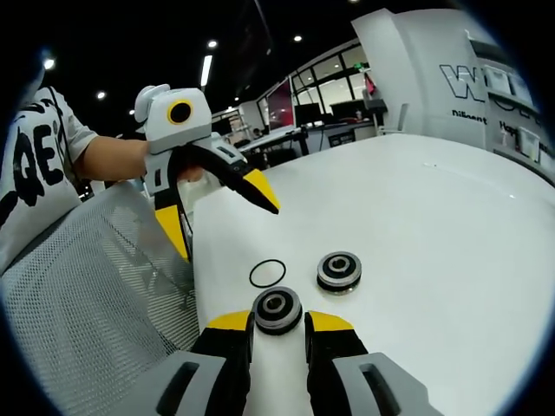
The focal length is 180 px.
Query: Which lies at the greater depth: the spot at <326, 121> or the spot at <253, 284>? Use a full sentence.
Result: Between the spot at <253, 284> and the spot at <326, 121>, the one that lies farther from the camera is the spot at <326, 121>.
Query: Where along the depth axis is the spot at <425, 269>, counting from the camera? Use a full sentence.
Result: The image puts the spot at <425, 269> at a depth of 13.8 cm.
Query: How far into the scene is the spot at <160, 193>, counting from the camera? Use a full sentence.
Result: By my estimate, the spot at <160, 193> is 13.8 cm from the camera.
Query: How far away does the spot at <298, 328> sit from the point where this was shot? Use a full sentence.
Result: Along the camera's viewing axis, the spot at <298, 328> is 13.5 cm out.
